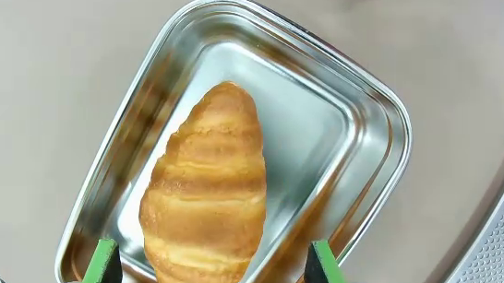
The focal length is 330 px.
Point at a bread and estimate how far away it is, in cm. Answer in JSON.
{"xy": [205, 199], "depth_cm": 15.9}
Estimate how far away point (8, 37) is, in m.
0.191
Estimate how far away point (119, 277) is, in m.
0.122
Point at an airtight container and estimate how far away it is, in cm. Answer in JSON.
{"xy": [358, 112], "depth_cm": 17.8}
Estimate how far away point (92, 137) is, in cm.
20.3
